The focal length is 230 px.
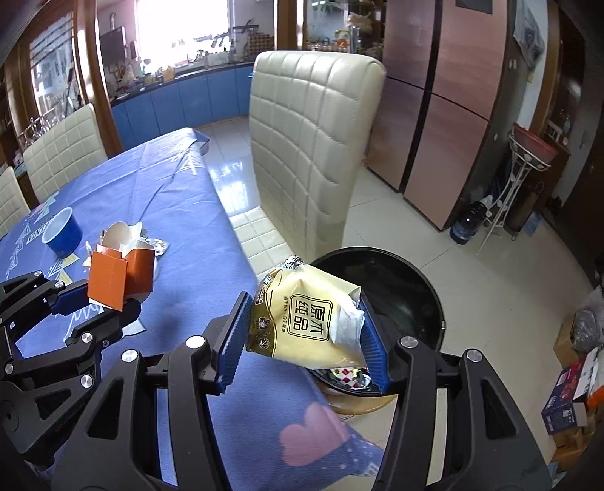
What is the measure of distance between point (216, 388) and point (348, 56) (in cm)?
35.5

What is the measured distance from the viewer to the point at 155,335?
18.5 centimetres

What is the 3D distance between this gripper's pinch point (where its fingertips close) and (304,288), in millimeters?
26

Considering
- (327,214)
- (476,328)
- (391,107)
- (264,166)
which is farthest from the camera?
(391,107)

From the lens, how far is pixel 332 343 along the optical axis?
103 mm

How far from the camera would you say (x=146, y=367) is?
0.204ft

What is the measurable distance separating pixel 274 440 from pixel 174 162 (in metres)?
0.483

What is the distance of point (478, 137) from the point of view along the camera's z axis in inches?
32.38

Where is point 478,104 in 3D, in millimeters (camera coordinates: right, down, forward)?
(859, -670, 728)

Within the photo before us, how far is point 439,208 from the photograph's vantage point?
4.120 feet

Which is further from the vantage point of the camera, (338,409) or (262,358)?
(338,409)

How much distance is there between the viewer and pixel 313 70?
30.0 cm

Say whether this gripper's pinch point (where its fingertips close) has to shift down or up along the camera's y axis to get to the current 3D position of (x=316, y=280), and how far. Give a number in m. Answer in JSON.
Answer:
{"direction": "up", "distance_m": 0.018}

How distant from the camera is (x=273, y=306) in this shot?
0.109 metres

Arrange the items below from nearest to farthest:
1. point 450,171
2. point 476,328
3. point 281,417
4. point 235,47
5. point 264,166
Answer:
1. point 281,417
2. point 264,166
3. point 476,328
4. point 450,171
5. point 235,47

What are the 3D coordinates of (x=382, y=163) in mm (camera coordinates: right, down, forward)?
(608, -584, 1593)

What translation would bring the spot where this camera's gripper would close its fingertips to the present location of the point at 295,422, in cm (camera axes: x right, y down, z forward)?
(-0.6, 10.5, 1.5)

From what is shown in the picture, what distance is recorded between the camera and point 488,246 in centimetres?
125.0

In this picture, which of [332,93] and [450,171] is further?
[450,171]

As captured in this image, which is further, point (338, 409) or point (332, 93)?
point (338, 409)

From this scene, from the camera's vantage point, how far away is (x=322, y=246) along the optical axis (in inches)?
17.38

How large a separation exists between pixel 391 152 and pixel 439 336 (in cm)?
149.9

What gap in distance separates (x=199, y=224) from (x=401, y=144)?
1463mm

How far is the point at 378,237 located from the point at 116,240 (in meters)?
1.309

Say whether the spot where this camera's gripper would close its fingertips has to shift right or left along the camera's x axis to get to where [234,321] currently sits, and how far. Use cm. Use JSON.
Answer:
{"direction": "left", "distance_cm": 2.9}

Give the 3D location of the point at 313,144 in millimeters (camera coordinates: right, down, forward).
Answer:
(19, -156, 350)

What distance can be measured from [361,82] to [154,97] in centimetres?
301.1
